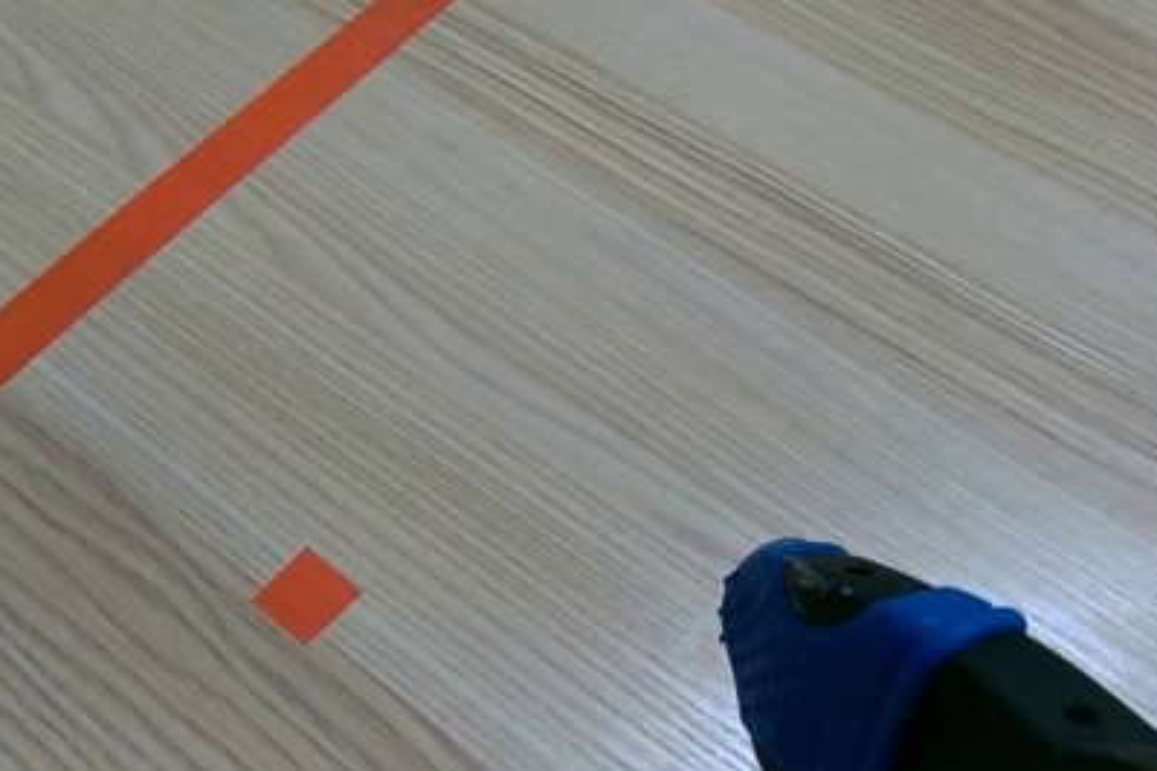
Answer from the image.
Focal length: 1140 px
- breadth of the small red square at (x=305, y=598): 2 cm.
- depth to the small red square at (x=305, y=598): 29 cm.
